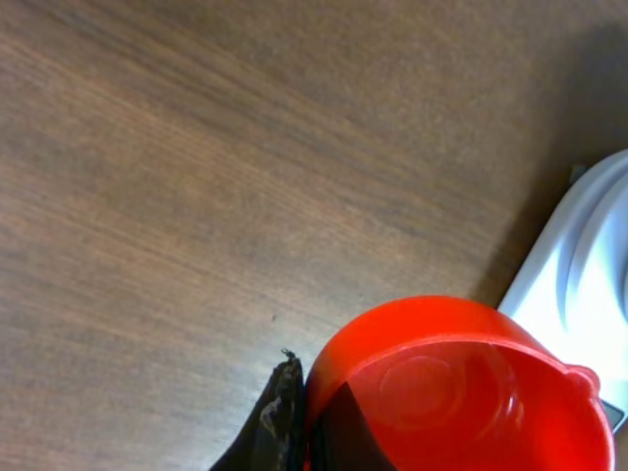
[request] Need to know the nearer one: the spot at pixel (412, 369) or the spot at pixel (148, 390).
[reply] The spot at pixel (412, 369)
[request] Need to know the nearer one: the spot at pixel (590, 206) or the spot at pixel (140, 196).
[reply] The spot at pixel (140, 196)
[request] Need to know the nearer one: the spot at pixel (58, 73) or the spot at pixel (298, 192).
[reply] The spot at pixel (58, 73)
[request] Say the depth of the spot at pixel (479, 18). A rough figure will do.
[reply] 221 mm
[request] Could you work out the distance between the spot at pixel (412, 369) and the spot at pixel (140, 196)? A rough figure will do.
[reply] 139 mm
